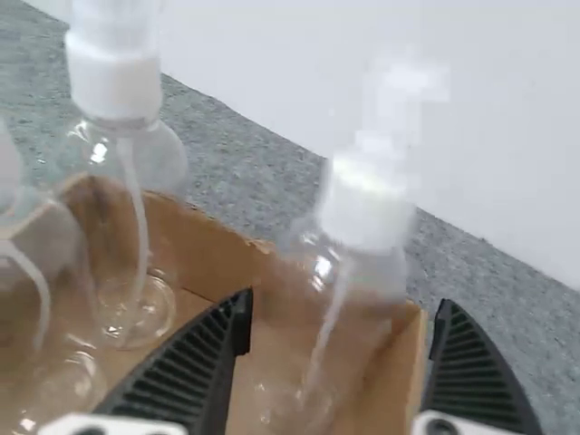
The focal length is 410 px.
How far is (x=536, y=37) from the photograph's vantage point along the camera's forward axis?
8.92 inches

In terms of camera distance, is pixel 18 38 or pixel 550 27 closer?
pixel 550 27

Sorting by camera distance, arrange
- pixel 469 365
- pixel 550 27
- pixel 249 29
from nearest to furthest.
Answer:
pixel 469 365 → pixel 550 27 → pixel 249 29

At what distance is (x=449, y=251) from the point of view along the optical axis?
29.1 centimetres

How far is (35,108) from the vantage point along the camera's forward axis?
0.306m

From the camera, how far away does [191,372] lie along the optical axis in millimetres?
90

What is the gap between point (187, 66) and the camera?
34.5 centimetres

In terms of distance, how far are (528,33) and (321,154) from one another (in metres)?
0.158

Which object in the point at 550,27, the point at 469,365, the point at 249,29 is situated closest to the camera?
the point at 469,365

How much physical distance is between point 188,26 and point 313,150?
13.9 centimetres

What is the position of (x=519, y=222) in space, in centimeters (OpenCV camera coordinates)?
(16.1, 0.5, 28.5)

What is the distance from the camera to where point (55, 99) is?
1.044 feet

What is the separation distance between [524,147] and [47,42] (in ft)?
1.321

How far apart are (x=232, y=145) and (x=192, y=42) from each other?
0.090 m

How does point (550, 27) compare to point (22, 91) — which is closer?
point (550, 27)

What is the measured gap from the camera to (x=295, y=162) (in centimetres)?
32.5

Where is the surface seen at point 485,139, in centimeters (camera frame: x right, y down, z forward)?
(12.9, -5.0, 26.7)

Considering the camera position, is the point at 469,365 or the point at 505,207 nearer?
the point at 469,365

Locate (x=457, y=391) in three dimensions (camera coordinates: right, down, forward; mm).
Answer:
(35, 36, 84)

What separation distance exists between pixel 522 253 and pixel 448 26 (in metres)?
0.164

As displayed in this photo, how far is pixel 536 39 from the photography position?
0.227m

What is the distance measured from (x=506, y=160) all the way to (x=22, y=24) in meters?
0.438

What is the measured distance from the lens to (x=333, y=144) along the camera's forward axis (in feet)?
1.061
